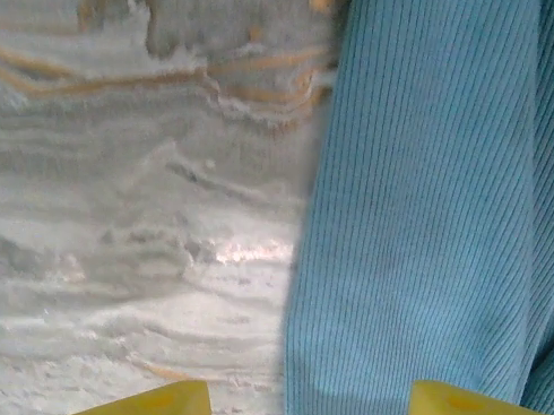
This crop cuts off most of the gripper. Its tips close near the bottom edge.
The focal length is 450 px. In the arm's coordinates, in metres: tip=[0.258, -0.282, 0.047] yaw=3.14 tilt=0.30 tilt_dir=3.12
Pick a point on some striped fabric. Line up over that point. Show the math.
Striped fabric: at (479, 254)
Spot straight below the gripper: (272, 315)
Gap right in the picture ~ 0.055 m
Gap up in the picture ~ 0.016 m
Picture right, in the arm's axes = (cos(yaw), sin(yaw)) = (cos(3.14), sin(3.14)) = (-1.000, 0.002)
Picture up, in the arm's axes = (-sin(yaw), cos(yaw)) = (-0.002, -1.000)
Move = gap right * picture right + gap up * picture up = 0.055 * (-1.000, 0.002) + 0.016 * (-0.002, -1.000) = (-0.055, -0.016) m
Goal = tip + move = (0.258, -0.282) + (-0.055, -0.016) = (0.203, -0.298) m
Distance to move = sqrt((-0.055)**2 + (-0.016)**2) = 0.057 m
Lined up before the move (within 0.02 m)? 0.057 >= 0.02, so no
